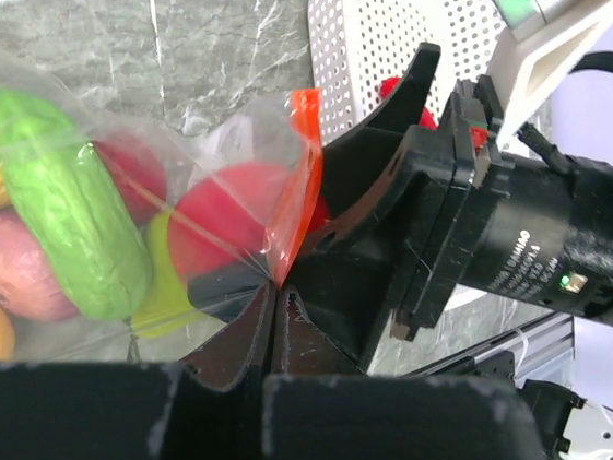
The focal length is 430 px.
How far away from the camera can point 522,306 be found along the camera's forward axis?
0.648m

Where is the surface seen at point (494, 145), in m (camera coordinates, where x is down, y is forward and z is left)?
(-0.025, 0.131, -0.057)

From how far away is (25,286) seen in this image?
0.231 m

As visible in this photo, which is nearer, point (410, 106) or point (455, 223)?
point (455, 223)

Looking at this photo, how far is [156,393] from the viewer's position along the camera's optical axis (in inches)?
1.29

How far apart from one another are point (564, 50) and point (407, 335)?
110 mm

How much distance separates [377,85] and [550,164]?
1.057ft

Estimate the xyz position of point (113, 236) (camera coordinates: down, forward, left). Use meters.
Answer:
(0.004, 0.231, 0.106)

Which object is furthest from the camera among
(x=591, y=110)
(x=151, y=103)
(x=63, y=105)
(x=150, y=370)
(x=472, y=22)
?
(x=591, y=110)

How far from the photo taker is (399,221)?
5.24 inches

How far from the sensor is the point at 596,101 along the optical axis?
2.154 ft

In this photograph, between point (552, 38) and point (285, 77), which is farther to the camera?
point (285, 77)

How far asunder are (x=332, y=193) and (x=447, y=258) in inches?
3.95

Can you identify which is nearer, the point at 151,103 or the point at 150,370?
the point at 150,370

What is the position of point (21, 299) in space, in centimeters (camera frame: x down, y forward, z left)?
(4.0, 23.5, 16.1)

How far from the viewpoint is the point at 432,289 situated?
5.93 inches

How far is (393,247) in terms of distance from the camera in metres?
0.138

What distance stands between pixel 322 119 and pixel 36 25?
23.0 cm

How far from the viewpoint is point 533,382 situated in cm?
49.3

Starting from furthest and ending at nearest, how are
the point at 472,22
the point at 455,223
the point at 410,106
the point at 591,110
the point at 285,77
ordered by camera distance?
1. the point at 591,110
2. the point at 472,22
3. the point at 285,77
4. the point at 410,106
5. the point at 455,223

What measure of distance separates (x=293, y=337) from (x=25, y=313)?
0.716 feet

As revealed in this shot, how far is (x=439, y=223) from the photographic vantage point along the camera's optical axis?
0.410 feet

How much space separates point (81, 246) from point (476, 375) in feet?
1.688
